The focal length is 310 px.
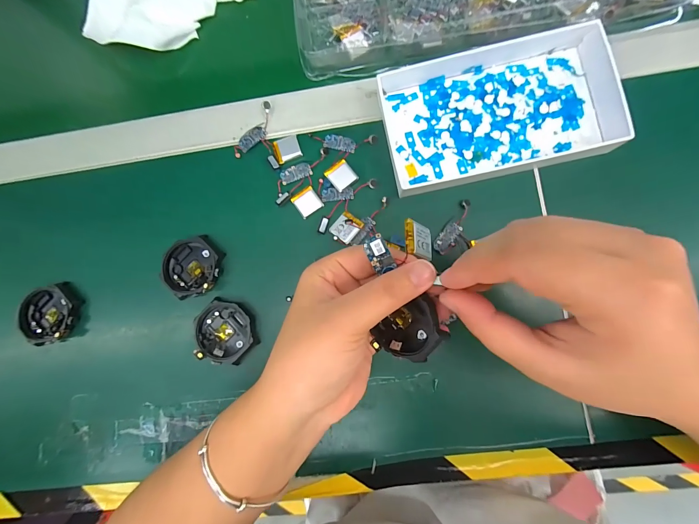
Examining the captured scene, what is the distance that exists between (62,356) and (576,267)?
391mm

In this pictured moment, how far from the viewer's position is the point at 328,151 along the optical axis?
0.27 meters

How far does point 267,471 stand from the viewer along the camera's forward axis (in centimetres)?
17.1

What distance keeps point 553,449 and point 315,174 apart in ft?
0.95

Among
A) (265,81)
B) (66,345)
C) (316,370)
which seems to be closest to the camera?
(316,370)

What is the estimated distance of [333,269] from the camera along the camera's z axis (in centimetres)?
18.6

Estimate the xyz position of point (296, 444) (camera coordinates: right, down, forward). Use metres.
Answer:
(-0.030, 0.103, 0.172)

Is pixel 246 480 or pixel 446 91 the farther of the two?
pixel 446 91

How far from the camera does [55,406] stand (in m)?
0.28

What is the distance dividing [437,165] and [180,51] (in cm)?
28.5

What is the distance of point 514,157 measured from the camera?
25.5 centimetres

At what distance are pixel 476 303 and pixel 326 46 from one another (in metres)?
0.26

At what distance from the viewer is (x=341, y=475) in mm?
241

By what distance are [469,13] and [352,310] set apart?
0.933 feet

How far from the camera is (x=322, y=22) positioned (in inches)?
10.82

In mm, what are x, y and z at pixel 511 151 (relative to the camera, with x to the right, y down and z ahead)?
(135, -92, 255)

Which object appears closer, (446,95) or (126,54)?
(446,95)

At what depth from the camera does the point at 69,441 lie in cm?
26.3

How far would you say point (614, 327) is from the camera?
0.10 metres

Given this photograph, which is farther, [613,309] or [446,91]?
[446,91]

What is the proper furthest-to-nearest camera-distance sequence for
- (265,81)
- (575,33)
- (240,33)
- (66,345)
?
(265,81) → (240,33) → (66,345) → (575,33)

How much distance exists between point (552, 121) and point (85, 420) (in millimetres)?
474

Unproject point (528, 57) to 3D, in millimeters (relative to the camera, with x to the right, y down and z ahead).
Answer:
(152, -173, 259)
